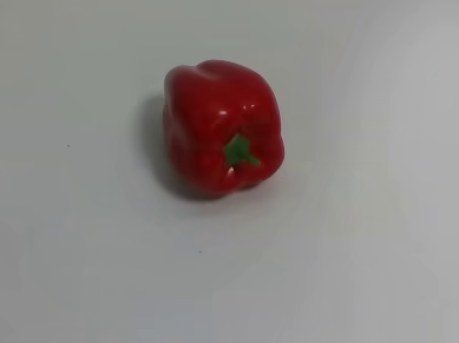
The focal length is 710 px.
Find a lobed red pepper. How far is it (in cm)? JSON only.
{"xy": [223, 144], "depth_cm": 42.0}
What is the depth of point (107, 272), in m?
0.42
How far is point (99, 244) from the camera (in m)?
0.43
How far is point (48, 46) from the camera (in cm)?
53.3
